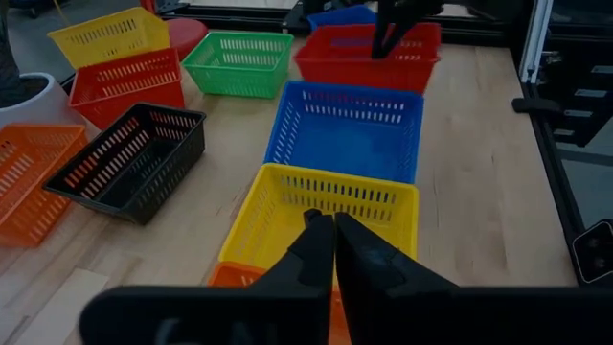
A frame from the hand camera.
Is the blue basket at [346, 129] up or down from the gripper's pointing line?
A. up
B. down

B

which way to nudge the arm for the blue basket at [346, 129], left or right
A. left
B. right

B

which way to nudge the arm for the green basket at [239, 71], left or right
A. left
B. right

A

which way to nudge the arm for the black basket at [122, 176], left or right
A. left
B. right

A

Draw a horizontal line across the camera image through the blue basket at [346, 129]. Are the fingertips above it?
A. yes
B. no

B

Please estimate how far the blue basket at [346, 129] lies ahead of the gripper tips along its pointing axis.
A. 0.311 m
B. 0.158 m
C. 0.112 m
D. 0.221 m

A

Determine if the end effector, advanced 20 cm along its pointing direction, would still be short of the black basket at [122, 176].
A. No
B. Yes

B

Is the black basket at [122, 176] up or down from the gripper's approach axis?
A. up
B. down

B

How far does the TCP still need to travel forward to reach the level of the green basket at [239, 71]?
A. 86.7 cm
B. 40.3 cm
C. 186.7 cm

B

